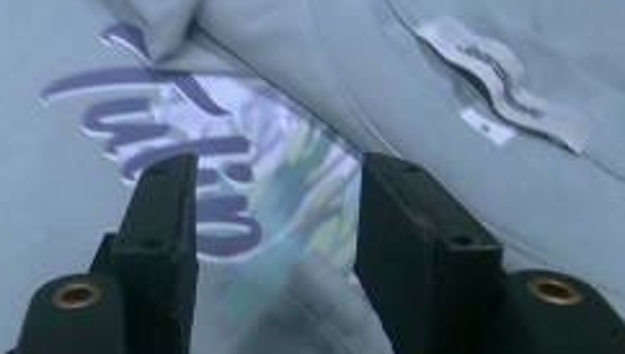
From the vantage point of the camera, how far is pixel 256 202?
14.6cm

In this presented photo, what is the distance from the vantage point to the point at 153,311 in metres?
0.070

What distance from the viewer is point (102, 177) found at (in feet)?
0.467

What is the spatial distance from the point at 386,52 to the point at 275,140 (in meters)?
0.039

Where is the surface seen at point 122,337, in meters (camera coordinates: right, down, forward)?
(-0.020, 0.017, 0.058)

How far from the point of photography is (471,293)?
7.5 cm

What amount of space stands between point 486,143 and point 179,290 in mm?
105

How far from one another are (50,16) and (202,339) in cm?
10.7

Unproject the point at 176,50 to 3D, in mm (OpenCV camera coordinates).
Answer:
(-39, -36, 157)

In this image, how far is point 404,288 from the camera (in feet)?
0.277

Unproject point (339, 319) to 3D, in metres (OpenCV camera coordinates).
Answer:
(0.006, 0.033, 0.136)

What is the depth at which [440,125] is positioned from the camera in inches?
6.05

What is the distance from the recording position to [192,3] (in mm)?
151

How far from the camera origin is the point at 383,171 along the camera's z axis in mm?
96

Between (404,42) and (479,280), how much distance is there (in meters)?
0.107

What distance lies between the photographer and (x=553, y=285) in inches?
2.92

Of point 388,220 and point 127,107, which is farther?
point 127,107

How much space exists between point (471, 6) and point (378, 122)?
0.173 ft

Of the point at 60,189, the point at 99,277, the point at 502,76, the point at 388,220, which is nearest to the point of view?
the point at 99,277

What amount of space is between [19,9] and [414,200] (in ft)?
0.456

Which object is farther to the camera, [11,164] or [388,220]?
[11,164]

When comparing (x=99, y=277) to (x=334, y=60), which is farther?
(x=334, y=60)

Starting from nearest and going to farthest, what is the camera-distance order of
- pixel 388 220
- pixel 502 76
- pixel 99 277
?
1. pixel 99 277
2. pixel 388 220
3. pixel 502 76
